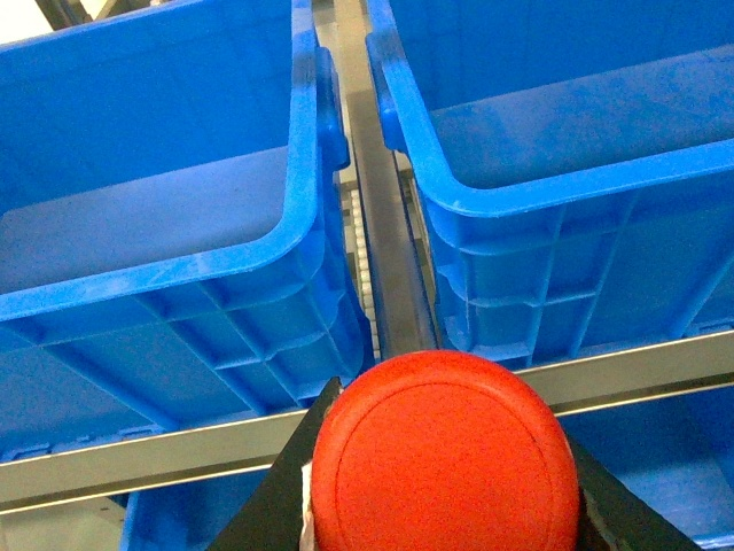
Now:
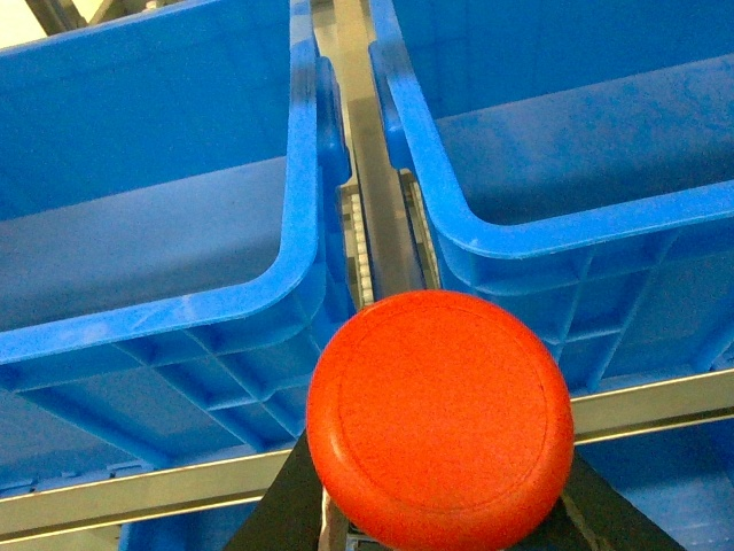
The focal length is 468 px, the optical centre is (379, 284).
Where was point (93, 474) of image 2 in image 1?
[106, 438]
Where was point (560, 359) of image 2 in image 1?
[541, 324]
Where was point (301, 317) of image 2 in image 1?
[301, 275]
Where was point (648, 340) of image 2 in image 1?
[623, 306]
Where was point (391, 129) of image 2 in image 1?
[385, 111]
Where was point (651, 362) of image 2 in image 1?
[628, 329]
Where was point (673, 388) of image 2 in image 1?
[650, 356]
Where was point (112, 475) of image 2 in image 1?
[124, 439]
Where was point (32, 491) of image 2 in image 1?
[49, 453]
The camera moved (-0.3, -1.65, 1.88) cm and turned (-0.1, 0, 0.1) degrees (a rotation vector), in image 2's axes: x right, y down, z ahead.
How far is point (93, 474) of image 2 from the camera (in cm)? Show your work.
In image 1: (106, 438)
Lens distortion: small
With the camera's turn undone = (106, 438) rotated by (0.1, 0, -0.1) degrees = (106, 438)
Parallax in y = 438 - 474 = -36 px
Pixels from centre = 438 - 284 = 154 px
Depth = (focal length * move down - pixels from centre * move ahead) / parallax = (468 * (-1.65) - 154 * 1.88) / (-36) = (-772.2 - 289.52) / (-36) = -1061.72 / (-36) = 29.5 cm
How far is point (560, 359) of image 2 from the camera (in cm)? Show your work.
In image 1: (541, 324)
Lens distortion: small
With the camera's turn undone = (541, 324) rotated by (0.1, 0, -0.1) degrees = (541, 323)
Parallax in y = 323 - 359 = -36 px
Pixels from centre = 323 - 284 = 39 px
Depth = (focal length * move down - pixels from centre * move ahead) / parallax = (468 * (-1.65) - 39 * 1.88) / (-36) = (-772.2 - 73.32) / (-36) = -845.52 / (-36) = 23.5 cm
